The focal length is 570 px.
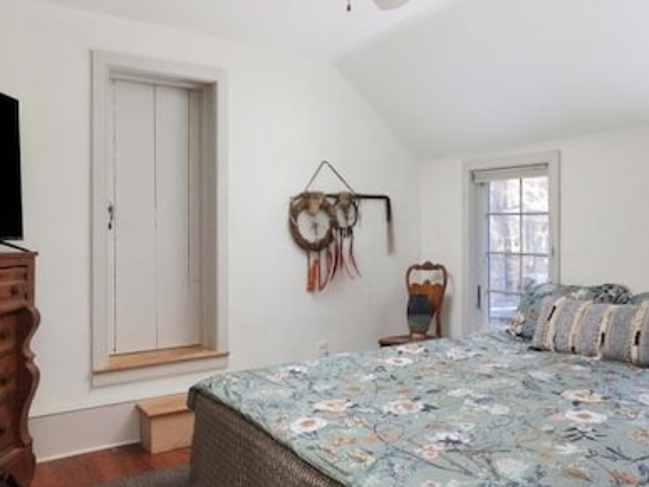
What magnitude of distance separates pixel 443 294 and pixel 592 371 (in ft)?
6.32

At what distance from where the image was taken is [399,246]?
180 inches

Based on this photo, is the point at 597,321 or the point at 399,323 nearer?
the point at 597,321

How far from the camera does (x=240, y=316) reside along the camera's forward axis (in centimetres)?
382

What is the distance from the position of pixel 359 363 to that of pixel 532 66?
1912mm

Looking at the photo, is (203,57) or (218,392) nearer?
(218,392)

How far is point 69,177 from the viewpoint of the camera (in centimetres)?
329

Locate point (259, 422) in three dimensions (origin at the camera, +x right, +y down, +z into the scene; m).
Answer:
(-0.22, 0.62, 2.01)

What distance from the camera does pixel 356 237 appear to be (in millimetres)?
4312

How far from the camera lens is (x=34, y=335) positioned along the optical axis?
313cm

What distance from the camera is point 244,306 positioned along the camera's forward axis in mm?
3832

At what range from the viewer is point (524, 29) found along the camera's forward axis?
114 inches

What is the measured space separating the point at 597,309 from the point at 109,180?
281cm

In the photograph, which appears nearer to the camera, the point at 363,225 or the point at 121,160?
the point at 121,160

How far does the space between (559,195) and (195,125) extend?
8.02 feet

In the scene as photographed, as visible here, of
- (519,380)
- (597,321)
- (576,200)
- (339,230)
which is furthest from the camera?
(339,230)

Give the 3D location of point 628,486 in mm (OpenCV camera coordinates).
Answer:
(759, 606, 1371)

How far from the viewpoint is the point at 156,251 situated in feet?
12.3

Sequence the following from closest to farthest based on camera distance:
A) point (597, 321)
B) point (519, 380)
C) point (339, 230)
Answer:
point (519, 380) → point (597, 321) → point (339, 230)

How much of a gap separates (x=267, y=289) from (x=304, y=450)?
223cm

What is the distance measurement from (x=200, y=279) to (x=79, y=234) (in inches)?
33.4

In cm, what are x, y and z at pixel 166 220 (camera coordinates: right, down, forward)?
(-101, -15, 380)

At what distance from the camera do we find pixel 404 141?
455cm
